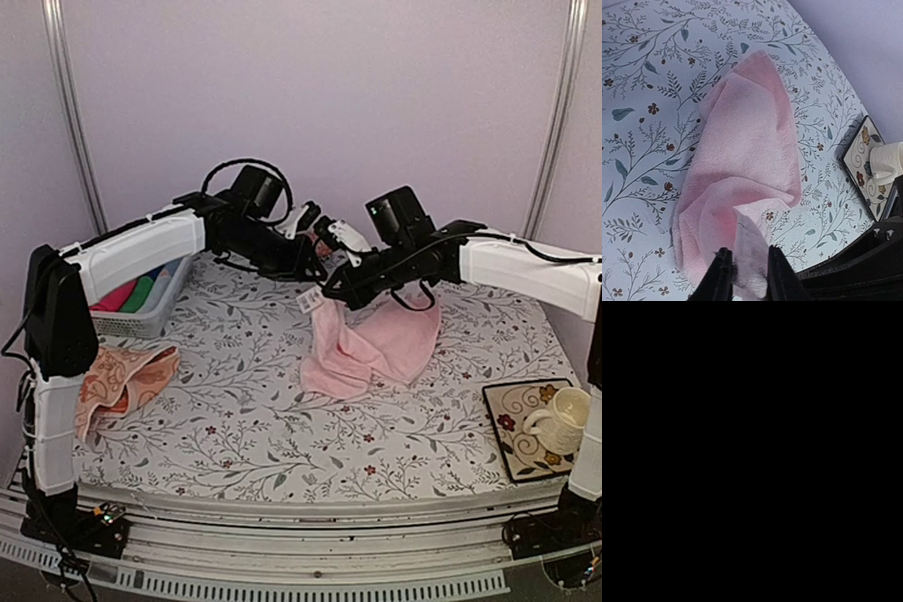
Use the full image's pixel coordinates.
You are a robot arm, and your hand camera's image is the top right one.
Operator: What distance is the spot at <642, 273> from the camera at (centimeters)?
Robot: Around 21.6 centimeters.
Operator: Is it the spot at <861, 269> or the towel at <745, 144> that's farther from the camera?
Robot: The towel at <745, 144>.
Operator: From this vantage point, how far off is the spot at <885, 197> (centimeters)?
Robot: Around 48.5 centimeters.
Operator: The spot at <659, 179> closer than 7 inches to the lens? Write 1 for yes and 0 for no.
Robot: 0
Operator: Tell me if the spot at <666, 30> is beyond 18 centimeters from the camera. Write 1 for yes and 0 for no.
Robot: 1
